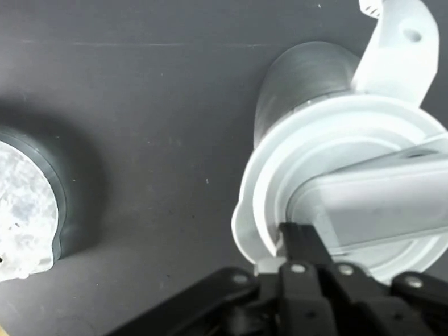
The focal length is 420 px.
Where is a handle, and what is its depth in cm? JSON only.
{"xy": [400, 57], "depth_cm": 16.1}
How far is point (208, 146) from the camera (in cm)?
40.8
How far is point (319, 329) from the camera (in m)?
0.092
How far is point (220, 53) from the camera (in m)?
0.370
